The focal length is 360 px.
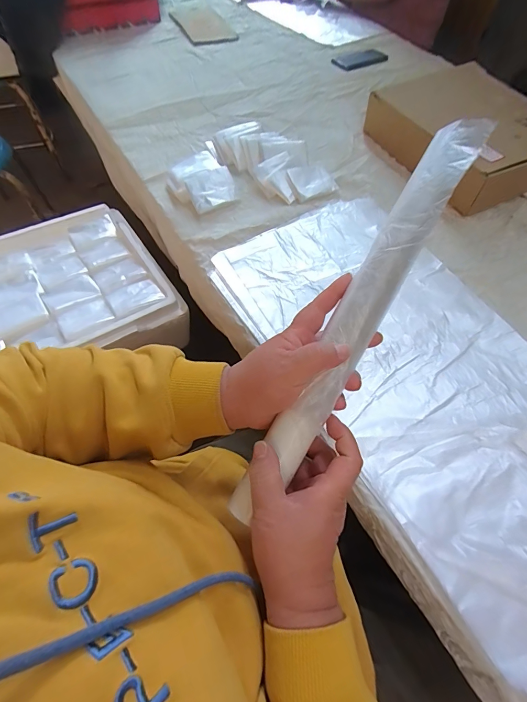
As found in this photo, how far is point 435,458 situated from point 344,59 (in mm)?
991

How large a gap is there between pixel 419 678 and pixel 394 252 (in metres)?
0.429

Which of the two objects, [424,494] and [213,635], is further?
[424,494]

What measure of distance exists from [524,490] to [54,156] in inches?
75.83

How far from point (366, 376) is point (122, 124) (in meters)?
0.718

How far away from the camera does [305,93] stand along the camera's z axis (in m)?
0.800

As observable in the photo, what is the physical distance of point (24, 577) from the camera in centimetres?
17.5

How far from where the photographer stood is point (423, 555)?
359mm

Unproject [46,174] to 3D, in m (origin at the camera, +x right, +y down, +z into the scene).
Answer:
(-0.960, -0.782, 1.569)

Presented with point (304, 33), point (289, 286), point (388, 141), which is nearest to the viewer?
point (289, 286)

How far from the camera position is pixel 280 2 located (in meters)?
1.058

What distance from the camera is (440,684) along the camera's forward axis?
1.248ft

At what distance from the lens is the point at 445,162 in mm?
308

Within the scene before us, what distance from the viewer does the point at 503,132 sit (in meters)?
0.585

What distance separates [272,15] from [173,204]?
0.867m

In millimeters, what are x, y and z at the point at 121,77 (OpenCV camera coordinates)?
(-333, -644, 827)

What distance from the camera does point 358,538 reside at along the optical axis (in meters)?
0.556

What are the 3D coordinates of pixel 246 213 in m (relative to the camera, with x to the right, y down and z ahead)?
(-0.028, -0.238, 0.610)

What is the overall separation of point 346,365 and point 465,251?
0.428m

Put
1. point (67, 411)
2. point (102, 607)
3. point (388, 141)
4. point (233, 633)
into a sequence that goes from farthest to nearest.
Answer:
point (388, 141), point (67, 411), point (233, 633), point (102, 607)

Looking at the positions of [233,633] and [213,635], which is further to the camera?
[233,633]

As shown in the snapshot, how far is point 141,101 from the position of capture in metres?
0.778

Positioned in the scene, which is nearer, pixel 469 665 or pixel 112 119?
pixel 469 665
